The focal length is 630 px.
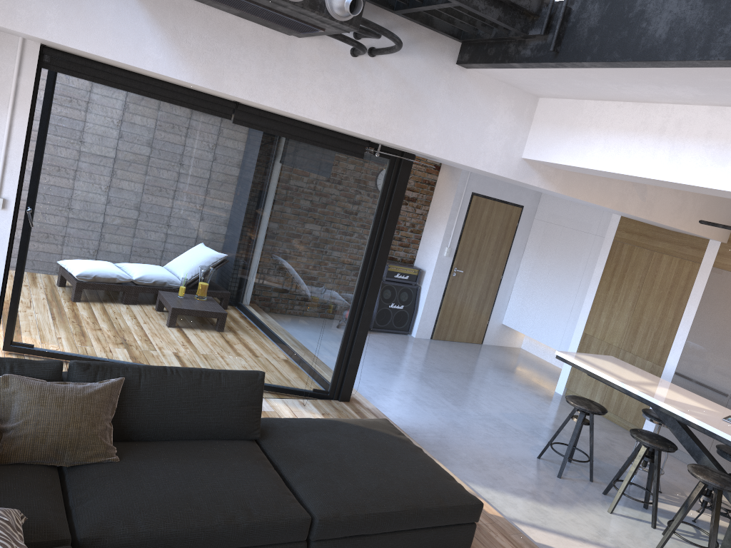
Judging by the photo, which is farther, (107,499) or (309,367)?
(309,367)

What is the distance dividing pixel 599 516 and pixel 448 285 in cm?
446

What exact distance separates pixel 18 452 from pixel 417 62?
311 cm

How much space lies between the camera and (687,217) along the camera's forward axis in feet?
19.5

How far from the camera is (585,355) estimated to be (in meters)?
5.91

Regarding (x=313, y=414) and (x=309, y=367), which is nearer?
(x=313, y=414)

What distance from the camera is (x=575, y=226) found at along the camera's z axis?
864 cm

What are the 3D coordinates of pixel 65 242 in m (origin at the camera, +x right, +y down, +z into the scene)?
(-2.10, -0.28, 4.42)

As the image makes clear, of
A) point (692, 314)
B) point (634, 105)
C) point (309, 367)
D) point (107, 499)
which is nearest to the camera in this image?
point (107, 499)

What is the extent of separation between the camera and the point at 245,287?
15.7ft

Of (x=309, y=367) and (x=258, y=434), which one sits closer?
(x=258, y=434)

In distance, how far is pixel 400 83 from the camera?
4.03 m

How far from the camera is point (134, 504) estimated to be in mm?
2462

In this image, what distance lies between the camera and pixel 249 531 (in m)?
2.60

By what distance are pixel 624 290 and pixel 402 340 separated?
283 cm

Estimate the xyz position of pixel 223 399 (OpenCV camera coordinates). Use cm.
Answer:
(-71, 58, 317)

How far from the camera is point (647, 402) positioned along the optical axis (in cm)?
499

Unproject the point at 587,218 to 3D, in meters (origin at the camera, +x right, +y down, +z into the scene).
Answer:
(2.98, -0.87, 8.49)

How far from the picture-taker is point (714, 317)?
20.9 feet

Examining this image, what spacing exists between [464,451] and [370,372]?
1688 millimetres

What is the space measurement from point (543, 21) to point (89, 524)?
10.8 feet

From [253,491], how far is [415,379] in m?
4.30

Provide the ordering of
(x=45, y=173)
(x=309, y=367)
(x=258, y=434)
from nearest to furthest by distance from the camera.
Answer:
(x=258, y=434), (x=45, y=173), (x=309, y=367)
